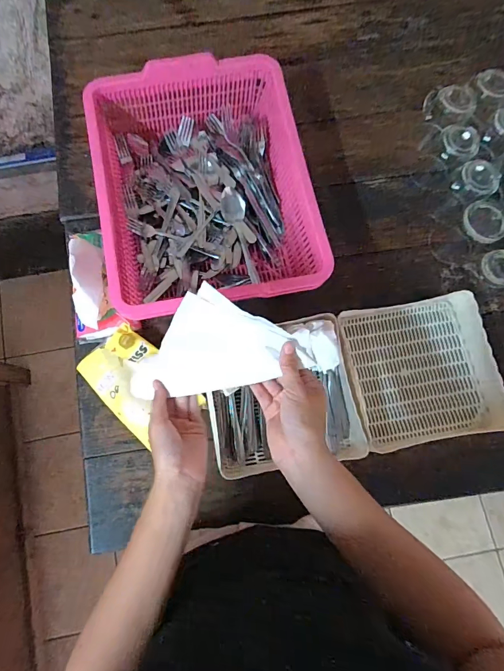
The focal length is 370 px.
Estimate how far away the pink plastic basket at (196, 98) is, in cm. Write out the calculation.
Opposite edges: (191, 54), (235, 300)
Physical size: about 40.1 cm
Size in pixels = sqrt((235 - 191)^2 + (300 - 54)^2) = 250 px
Depth = focal length * physical size / size in pixels = 370 * 40.1 / 250 = 59.3 cm
